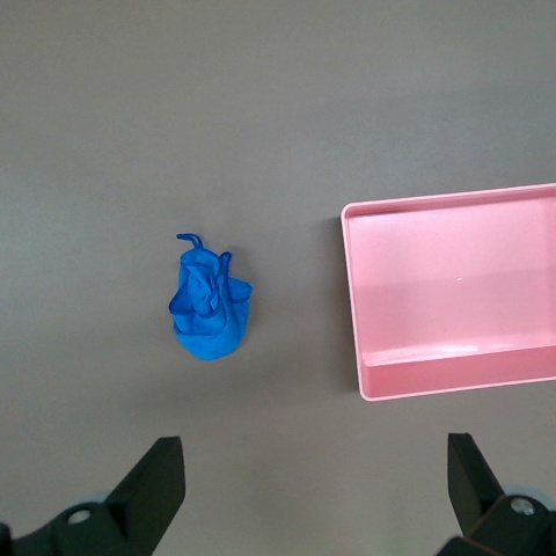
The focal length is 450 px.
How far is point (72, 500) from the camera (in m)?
0.662
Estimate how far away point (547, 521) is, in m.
0.100
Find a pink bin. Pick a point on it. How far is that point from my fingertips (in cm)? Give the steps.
Where the fingertips would meet: at (316, 443), depth: about 16.4 cm
Pink bin: at (483, 289), depth: about 63.4 cm
Ahead = object depth - fingertip depth = 63.4 - 16.4 = 47.0 cm
Right of the fingertips: about 20.6 cm
Down from the fingertips: about -4.7 cm
Distance = sqrt(ahead^2 + right^2 + down^2) = sqrt(47.0^2 + 20.6^2 + (-4.7)^2) = 51.5 cm
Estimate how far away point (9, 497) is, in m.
0.659
